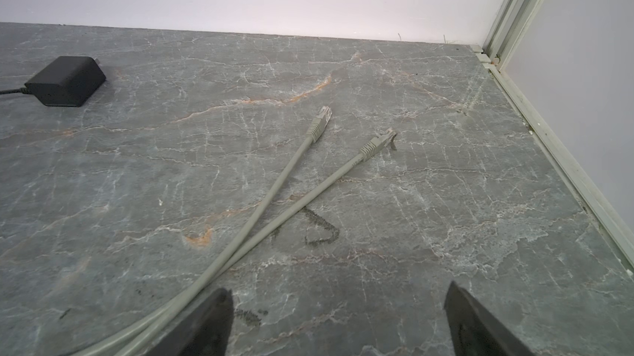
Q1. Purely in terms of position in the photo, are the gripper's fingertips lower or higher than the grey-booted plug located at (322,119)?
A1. Lower.

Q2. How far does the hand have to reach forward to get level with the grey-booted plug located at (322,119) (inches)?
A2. Approx. 6.9 inches.

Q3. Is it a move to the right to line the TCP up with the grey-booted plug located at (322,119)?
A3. no

